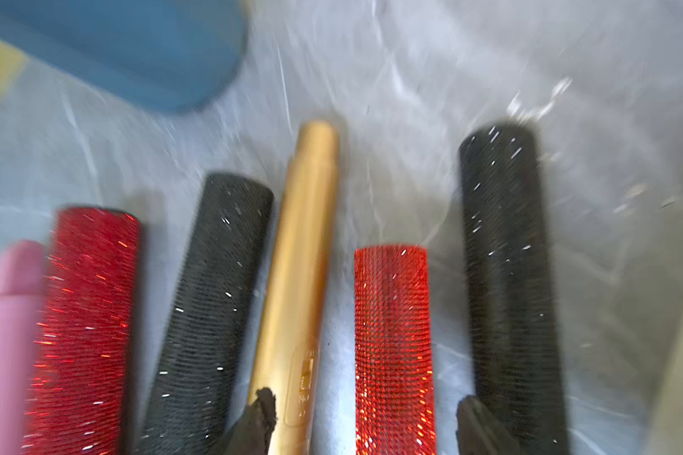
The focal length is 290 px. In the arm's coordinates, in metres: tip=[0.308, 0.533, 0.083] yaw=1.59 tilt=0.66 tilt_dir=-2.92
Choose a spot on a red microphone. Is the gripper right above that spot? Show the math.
Red microphone: pixel (393, 345)
Where the gripper would land: (372, 382)
Offset right in the image ≈ 0.009 m
Offset up in the image ≈ 0.015 m
Image right, in the arm's axes = (cos(yaw), sin(yaw)) = (cos(1.59), sin(1.59)) = (-0.019, 1.000)
Image up, in the arm's axes = (-sin(yaw), cos(yaw)) = (-1.000, -0.019)
Move = offset right × image right + offset up × image up = 0.009 × (-0.019, 1.000) + 0.015 × (-1.000, -0.019) = (-0.015, 0.009) m
Goal = tip + move = (0.308, 0.533) + (-0.015, 0.009) = (0.293, 0.542) m
Length of the move = √((-0.015)² + 0.009²) = 0.017 m
Lined up (within 0.02 m)? 0.017 < 0.02, so yes
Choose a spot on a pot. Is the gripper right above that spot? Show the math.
Pot: pixel (143, 51)
Where the gripper would land: (372, 382)
Offset right in the image ≈ -0.118 m
Offset up in the image ≈ 0.152 m
Image right, in the arm's axes = (cos(yaw), sin(yaw)) = (cos(1.59), sin(1.59)) = (-0.019, 1.000)
Image up, in the arm's axes = (-sin(yaw), cos(yaw)) = (-1.000, -0.019)
Move = offset right × image right + offset up × image up = -0.118 × (-0.019, 1.000) + 0.152 × (-1.000, -0.019) = (-0.150, -0.121) m
Goal = tip + move = (0.308, 0.533) + (-0.150, -0.121) = (0.158, 0.412) m
Length of the move = √((-0.150)² + (-0.121)²) = 0.193 m
Lined up (within 0.02 m)? 0.193 ≥ 0.02, so no
